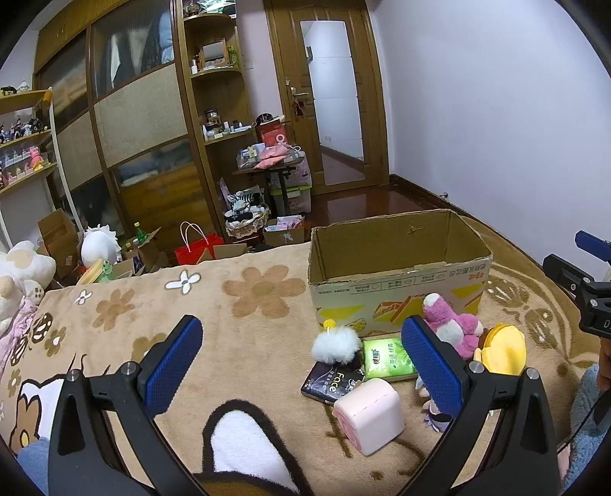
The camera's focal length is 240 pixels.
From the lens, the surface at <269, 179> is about 1.64 meters away.
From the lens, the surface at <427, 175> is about 1.61 meters away.
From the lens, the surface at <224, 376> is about 0.28 meters away.
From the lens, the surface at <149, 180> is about 1.29 meters away.
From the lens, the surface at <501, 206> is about 0.95 meters away.
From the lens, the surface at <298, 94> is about 1.63 meters away.
